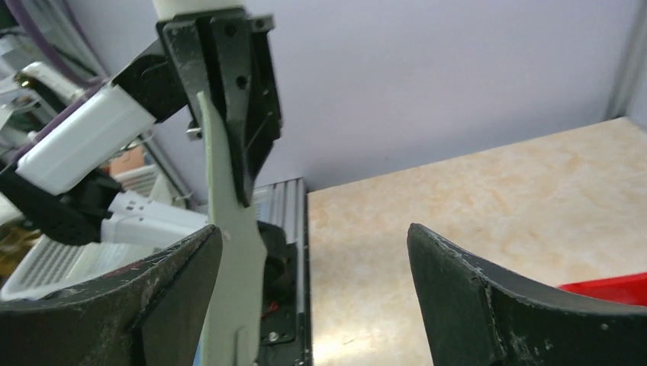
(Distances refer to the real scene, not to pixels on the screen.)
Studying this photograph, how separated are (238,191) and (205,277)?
0.096 metres

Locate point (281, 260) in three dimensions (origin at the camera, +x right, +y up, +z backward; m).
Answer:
(-0.066, -0.118, -0.517)

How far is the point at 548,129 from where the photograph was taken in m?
0.766

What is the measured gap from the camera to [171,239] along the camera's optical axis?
1.524ft

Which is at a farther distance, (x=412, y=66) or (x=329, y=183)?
(x=329, y=183)

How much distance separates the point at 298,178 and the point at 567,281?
0.573 metres

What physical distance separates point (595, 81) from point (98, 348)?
92.4 centimetres

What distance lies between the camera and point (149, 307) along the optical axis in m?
0.085

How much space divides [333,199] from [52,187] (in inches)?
19.75

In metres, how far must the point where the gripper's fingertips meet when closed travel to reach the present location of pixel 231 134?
0.104

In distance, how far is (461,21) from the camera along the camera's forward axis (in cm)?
61.1

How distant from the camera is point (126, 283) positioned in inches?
3.15

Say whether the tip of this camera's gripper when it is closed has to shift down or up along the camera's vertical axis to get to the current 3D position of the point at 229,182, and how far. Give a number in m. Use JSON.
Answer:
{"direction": "up", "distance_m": 0.022}

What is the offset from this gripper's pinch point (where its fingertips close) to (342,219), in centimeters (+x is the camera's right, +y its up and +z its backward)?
(4.4, -5.1, -54.8)

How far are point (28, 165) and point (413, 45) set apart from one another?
2.046 ft

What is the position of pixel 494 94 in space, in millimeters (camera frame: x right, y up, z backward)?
(369, 195, -708)

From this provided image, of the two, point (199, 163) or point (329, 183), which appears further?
point (329, 183)

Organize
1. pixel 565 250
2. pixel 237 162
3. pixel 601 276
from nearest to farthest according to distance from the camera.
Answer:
pixel 237 162, pixel 601 276, pixel 565 250

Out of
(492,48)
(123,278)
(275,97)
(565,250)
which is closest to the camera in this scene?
(123,278)

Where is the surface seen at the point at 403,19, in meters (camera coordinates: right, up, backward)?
(0.148, 0.306, -0.605)

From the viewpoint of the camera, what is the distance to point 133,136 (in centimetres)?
35.1

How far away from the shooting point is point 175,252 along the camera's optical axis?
10.4 centimetres

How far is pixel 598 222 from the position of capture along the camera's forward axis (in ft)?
1.757

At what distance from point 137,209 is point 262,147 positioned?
0.962ft

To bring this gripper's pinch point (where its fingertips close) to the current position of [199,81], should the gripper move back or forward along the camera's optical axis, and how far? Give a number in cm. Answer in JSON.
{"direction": "forward", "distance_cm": 6.6}

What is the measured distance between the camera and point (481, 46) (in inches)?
25.21

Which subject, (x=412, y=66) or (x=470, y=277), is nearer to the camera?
(x=470, y=277)
